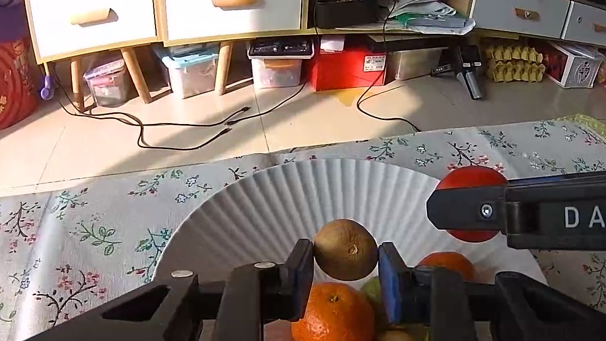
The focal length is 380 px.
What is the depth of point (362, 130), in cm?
95.8
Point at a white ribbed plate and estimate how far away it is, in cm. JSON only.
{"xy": [255, 219], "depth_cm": 21.3}
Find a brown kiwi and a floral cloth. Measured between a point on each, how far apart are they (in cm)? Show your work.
Brown kiwi: pixel (346, 251), depth: about 13.8 cm
Floral cloth: pixel (34, 261), depth: about 19.4 cm
Gap in the image plane: about 22.1 cm
Depth gap = 19.4 - 13.8 = 5.6 cm
Total distance = sqrt(gap in the image plane^2 + depth gap^2) = sqrt(22.1^2 + 5.6^2) = 22.8 cm
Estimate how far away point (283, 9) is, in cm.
92.2
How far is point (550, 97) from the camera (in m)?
1.273
